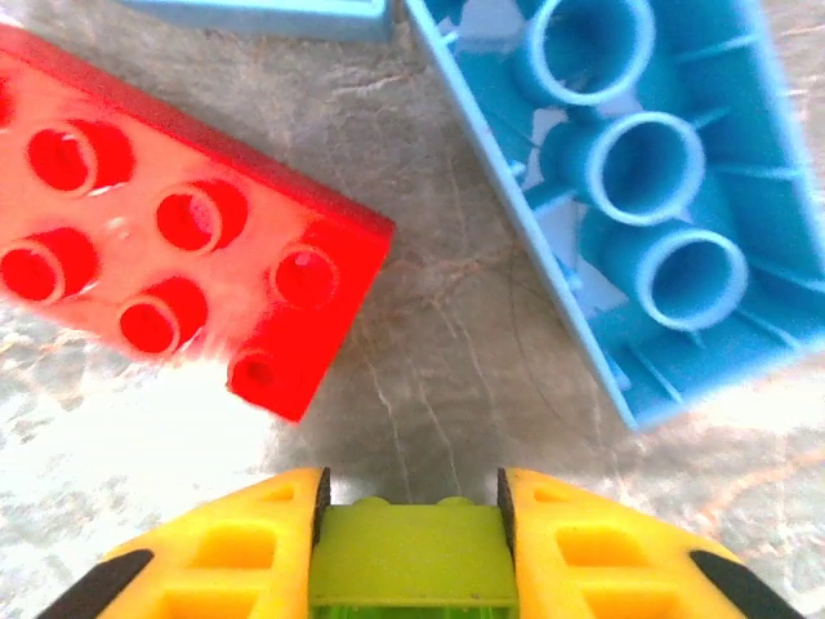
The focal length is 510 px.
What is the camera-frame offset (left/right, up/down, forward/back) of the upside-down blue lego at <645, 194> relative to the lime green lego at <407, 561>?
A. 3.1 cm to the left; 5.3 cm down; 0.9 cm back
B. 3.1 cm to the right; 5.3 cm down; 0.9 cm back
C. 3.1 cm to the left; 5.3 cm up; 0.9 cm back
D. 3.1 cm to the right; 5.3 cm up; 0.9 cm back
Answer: D.
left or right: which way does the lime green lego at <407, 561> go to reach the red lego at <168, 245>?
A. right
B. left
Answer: B.
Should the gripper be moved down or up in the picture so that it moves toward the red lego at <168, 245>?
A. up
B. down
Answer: A.
